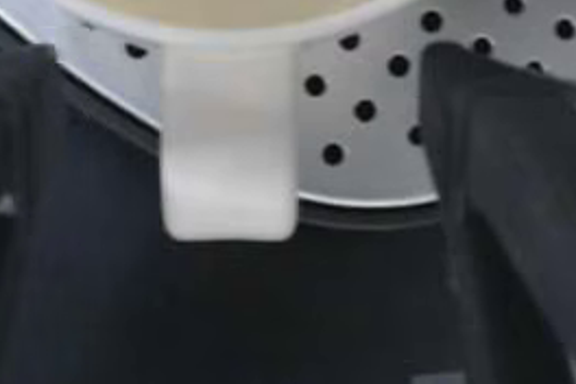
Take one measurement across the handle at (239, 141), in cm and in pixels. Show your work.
True span ≈ 1.5 cm
Endpoints: (159, 143), (295, 141)
Apparent span = √((295 − 159)² + (143 − 141)²) = 136 px
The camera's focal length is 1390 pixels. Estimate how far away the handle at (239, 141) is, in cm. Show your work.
Depth = focal length × true span / apparent span = 1390 × 1.5 / 136 = 15.3 cm
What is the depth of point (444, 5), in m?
0.23
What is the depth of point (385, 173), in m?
0.22
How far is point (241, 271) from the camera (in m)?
0.26
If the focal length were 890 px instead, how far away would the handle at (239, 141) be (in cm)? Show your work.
Depth = focal length × true span / apparent span = 890 × 1.5 / 136 = 9.8 cm
